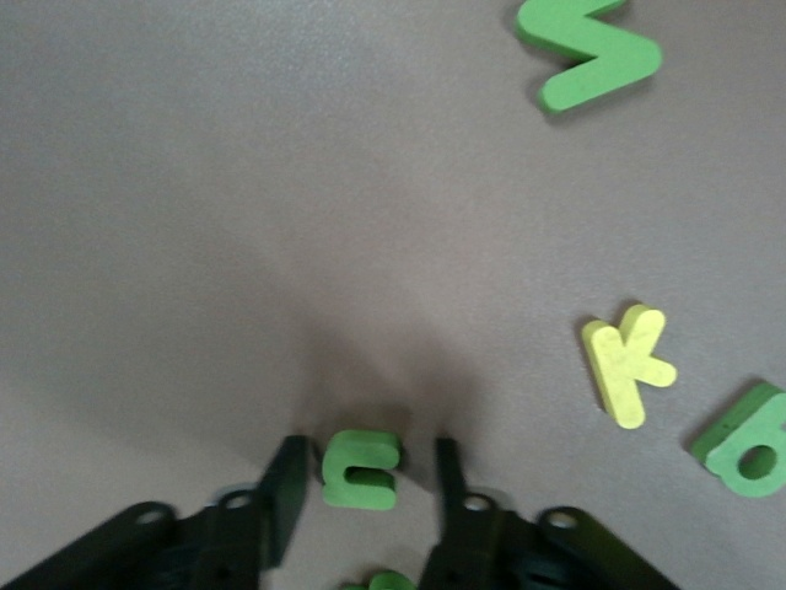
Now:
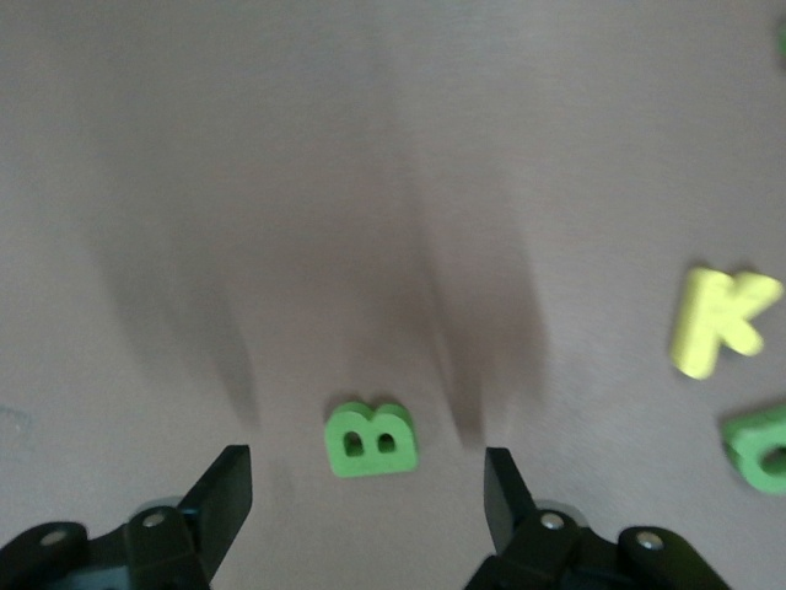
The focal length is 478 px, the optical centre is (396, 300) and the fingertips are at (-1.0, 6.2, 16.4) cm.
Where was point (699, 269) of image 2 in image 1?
[587, 328]
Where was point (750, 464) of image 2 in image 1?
[732, 476]
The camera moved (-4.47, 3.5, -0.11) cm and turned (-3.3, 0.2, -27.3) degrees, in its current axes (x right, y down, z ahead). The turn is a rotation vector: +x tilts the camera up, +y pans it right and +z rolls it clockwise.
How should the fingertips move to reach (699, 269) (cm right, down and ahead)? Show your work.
Match in image 1: (587, 328)
Lens distortion: small
Corrected for the turn = (587, 328) rotated by (3.3, -0.2, 27.3) degrees = (556, 385)
Parallax in x = 556 - 699 = -143 px
Pixels from centre = 556 - 396 = 160 px
Depth = (focal length * move right - pixels from centre * move ahead) / parallax = (478 * (-4.47) - 160 * (-0.11)) / (-143) = (-2136.66 - (-17.6)) / (-143) = -2119.06 / (-143) = 14.8 cm
Right of the camera = (x - centre x) * depth / focal length = (699 - 396) * 14.8 / 478 = 9.4 cm
Down from the camera = (y - centre y) * depth / focal length = (269 - 300) * 14.8 / 478 = -1.0 cm
From the fingertips = (right, down, depth) - fingertips = (9.4, -1.0, 14.8) - (-1.0, 6.2, 16.4) = (10.4, -7.2, -1.6) cm
Would closing now pinch that exact spot? no
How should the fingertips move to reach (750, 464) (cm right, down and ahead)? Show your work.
Match in image 1: (732, 476)
Lens distortion: small
Corrected for the turn = (732, 476) rotated by (3.3, -0.2, 27.3) degrees = (612, 575)
Parallax in x = 612 - 750 = -138 px
Pixels from centre = 612 - 396 = 216 px
Depth = (focal length * move right - pixels from centre * move ahead) / parallax = (478 * (-4.47) - 216 * (-0.11)) / (-138) = (-2136.66 - (-23.76)) / (-138) = -2112.9 / (-138) = 15.3 cm
Right of the camera ≈ 11.5 cm
Down from the camera ≈ 5.3 cm
From the fingertips = (right, down, depth) - fingertips = (11.5, 5.3, 15.3) - (-1.0, 6.2, 16.4) = (12.5, -0.9, -1.1) cm
Would closing now pinch that exact spot? no
